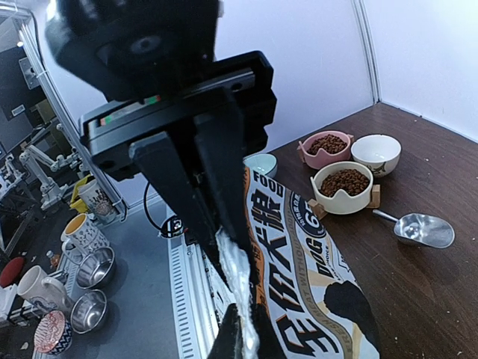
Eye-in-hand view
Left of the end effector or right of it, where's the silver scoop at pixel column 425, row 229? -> Right
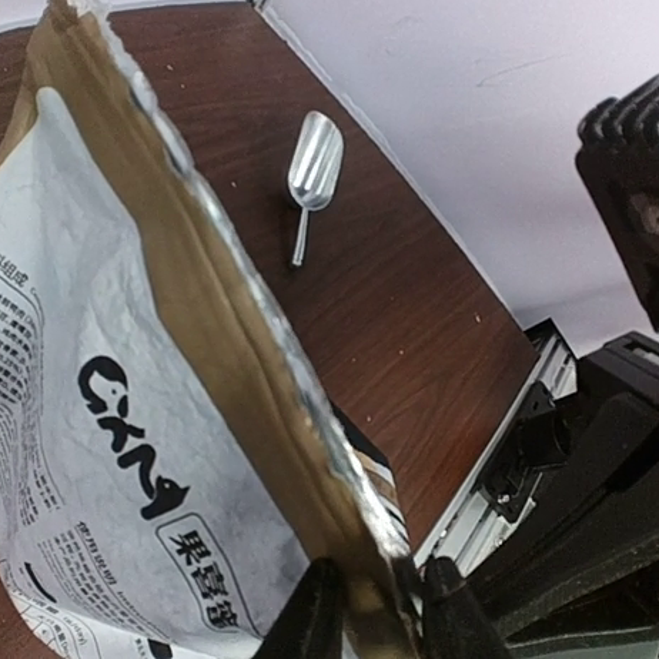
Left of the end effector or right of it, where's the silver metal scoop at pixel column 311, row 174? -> Left
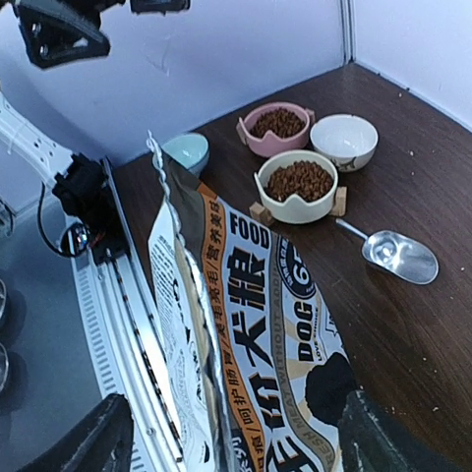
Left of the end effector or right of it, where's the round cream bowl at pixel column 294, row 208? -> Right
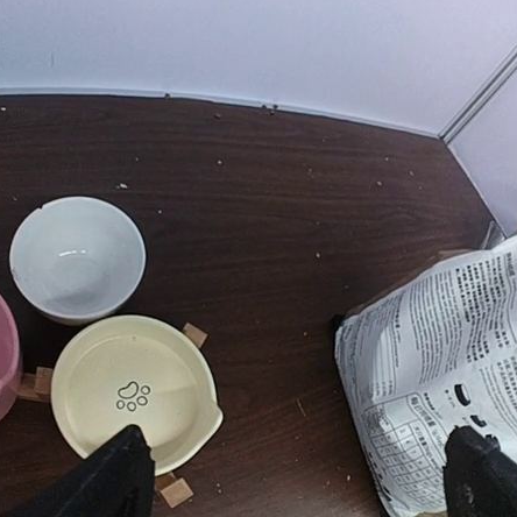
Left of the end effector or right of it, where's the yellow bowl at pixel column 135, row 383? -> Left
